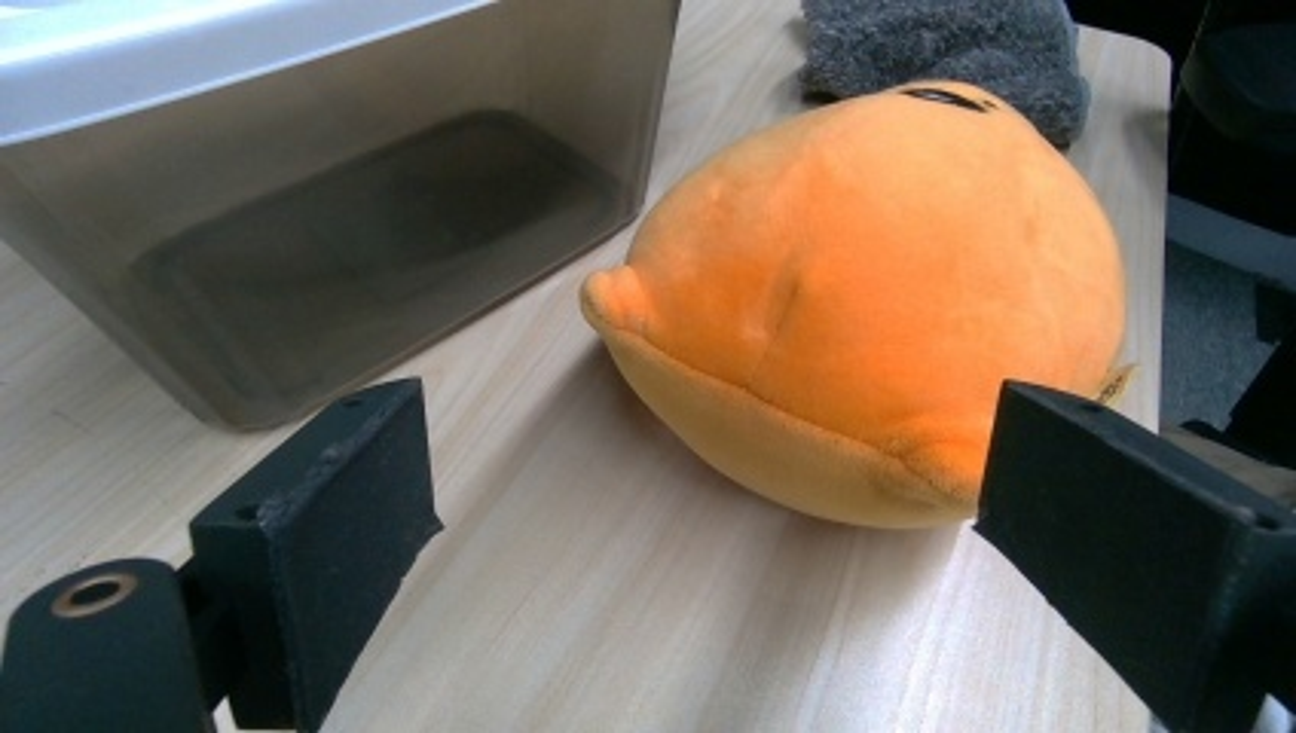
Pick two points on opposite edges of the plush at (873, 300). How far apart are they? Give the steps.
Actual span ~ 12.1 cm
Edge pixels: (707, 459), (1044, 139)
Span in the image = sqrt((1044 - 707)**2 + (459 - 139)**2) = 465 px
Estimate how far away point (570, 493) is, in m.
0.209
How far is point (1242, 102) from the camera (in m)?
0.299
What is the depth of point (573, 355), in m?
0.244
